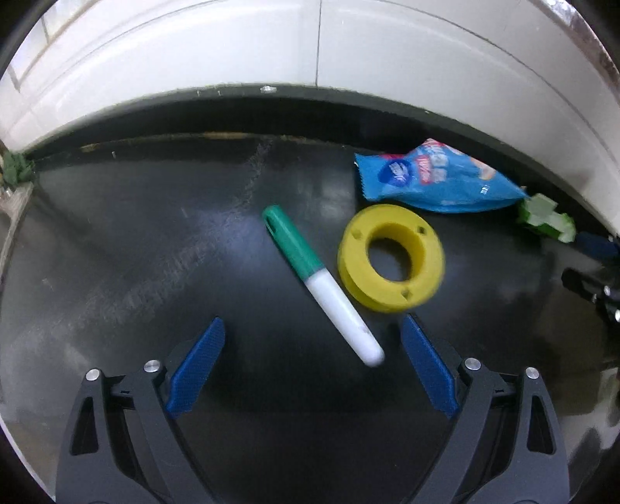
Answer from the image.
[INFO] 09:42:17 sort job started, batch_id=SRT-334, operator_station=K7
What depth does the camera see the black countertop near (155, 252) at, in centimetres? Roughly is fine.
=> 13 cm
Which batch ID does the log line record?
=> SRT-334
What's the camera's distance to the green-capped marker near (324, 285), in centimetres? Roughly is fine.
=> 11 cm
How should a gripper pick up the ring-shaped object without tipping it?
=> Grip its outer rim evenly from opposite sides.
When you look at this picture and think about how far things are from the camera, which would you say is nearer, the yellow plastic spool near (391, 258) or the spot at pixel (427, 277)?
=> the spot at pixel (427, 277)
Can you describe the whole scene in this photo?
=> A gripper with blue-padded fingers reaches over a shiny dark surface with a few small items on it, including a pen, a ring-shaped piece and a packet. Pale tiles or panels line the wall behind, and a small green object sits near the right side.
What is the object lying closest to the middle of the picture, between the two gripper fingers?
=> It is a marker pen lying at an angle.
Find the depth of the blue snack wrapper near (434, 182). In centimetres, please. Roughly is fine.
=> 13 cm
